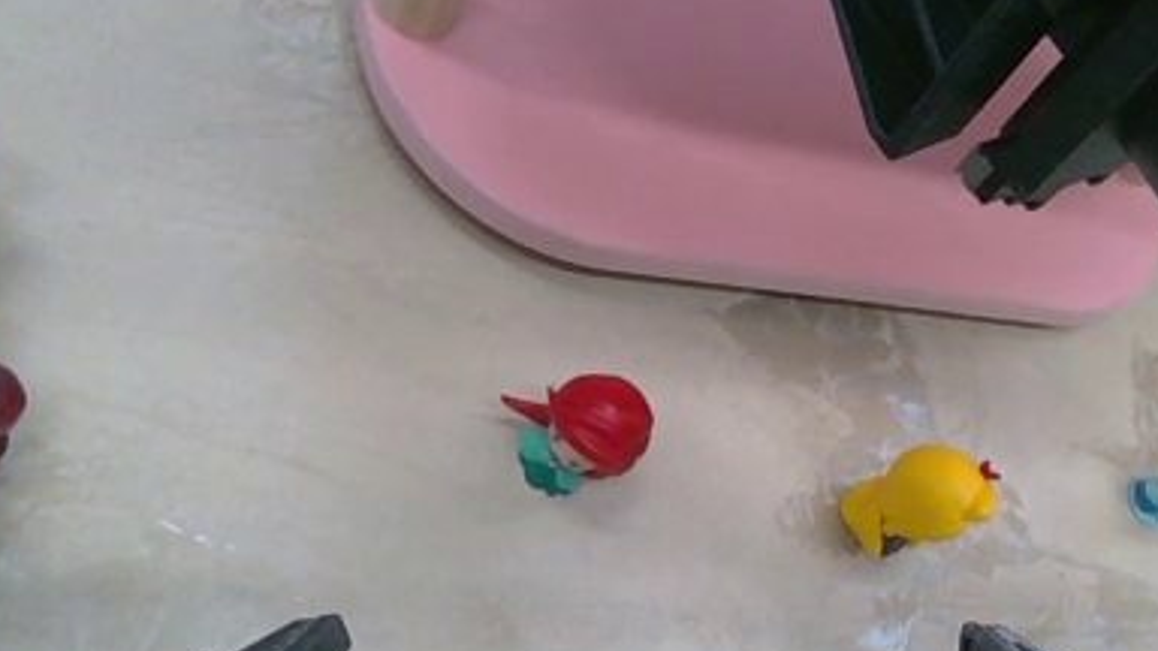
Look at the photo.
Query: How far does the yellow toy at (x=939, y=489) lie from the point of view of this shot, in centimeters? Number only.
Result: 42.1
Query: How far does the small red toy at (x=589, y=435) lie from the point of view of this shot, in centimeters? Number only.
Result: 37.2
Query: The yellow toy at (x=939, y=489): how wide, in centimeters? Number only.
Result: 3.3
